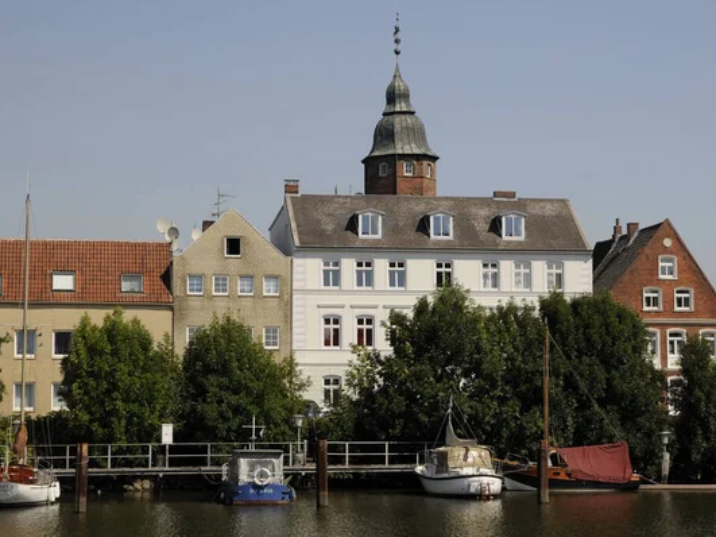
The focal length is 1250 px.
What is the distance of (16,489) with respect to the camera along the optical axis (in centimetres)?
5107

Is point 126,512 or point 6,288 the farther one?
point 6,288

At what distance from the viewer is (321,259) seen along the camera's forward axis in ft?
232

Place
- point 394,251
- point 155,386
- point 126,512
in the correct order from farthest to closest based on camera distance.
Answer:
point 394,251, point 155,386, point 126,512

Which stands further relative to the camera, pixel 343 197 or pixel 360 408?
pixel 343 197

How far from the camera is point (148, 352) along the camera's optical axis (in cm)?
6146

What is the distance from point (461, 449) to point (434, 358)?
7361 millimetres

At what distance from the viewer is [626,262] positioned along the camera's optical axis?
77253 mm

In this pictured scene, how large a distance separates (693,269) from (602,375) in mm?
16604

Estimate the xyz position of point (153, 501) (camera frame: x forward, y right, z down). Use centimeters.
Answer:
(5523, -907, 1029)

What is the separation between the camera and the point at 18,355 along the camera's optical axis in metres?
66.9

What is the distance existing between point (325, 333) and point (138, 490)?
1504 centimetres

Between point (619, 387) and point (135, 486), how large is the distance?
2443 cm

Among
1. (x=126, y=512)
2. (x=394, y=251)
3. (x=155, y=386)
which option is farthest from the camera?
(x=394, y=251)

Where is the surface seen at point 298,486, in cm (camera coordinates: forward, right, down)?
(6254, -298, 1092)

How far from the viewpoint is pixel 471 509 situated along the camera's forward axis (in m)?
51.6

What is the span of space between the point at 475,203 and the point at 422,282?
22.9 feet

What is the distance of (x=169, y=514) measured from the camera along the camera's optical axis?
163 feet

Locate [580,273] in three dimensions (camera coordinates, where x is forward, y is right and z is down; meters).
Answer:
(73.23, 13.10, 0.28)

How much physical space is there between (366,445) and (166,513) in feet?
46.5

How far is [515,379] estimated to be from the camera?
63038 millimetres

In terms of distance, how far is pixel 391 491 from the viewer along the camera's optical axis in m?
59.5
